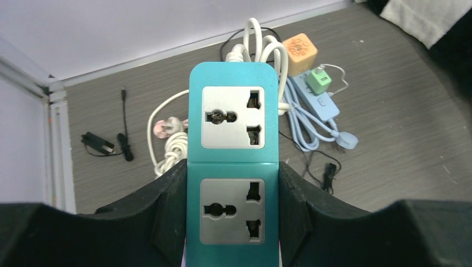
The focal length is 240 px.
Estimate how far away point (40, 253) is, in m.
0.04
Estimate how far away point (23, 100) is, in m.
0.54
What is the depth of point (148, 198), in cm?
8.4
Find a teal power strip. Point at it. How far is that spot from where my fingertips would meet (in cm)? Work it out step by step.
Where the fingertips would meet: at (231, 163), depth ≈ 14.9 cm
Teal power strip: at (233, 116), depth ≈ 12.9 cm
Ahead = object depth - fingertip depth = 12.9 - 14.9 = -2.0 cm
Right of the fingertips ≈ 0.1 cm
Down from the fingertips ≈ -2.8 cm
Distance = √(ahead² + right² + down²) = √((-2.0)² + 0.1² + (-2.8)²) = 3.4 cm
